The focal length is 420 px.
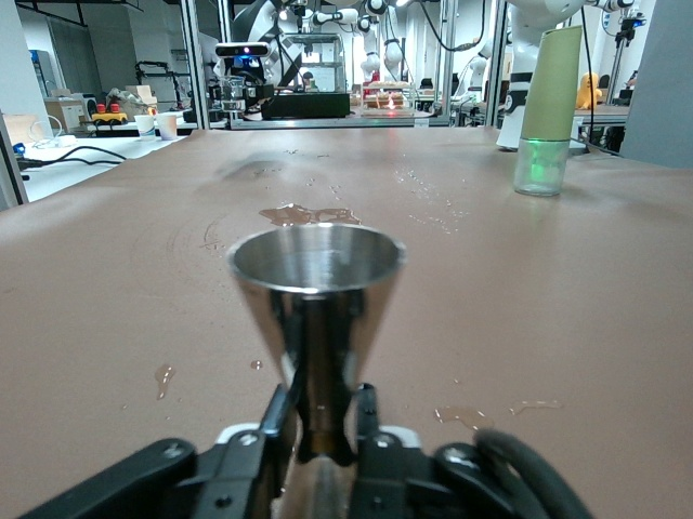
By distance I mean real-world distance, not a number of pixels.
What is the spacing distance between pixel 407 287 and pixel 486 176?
0.51 m

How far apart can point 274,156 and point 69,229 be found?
1.965 ft

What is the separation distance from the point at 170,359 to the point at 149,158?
0.93 meters

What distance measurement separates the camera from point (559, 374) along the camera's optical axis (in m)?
0.25

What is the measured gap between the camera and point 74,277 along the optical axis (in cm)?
38.4

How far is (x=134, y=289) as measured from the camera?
1.180 ft

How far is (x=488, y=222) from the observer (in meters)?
0.53

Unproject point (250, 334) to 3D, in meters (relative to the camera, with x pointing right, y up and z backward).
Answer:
(-0.069, -0.049, -0.293)

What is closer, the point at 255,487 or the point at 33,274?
the point at 255,487

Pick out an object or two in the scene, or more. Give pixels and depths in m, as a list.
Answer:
- steel cone-shaped measuring cup (317, 276): 0.136 m

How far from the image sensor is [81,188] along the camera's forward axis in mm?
726

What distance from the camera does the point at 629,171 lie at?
821 mm

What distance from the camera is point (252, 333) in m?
0.29

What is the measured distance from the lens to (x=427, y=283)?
0.37 metres

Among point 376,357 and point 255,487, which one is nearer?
point 255,487

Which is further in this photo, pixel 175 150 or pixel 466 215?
pixel 175 150

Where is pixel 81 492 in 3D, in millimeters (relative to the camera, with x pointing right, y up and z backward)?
(-61, -52, -94)

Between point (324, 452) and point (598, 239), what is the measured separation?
44.7 centimetres
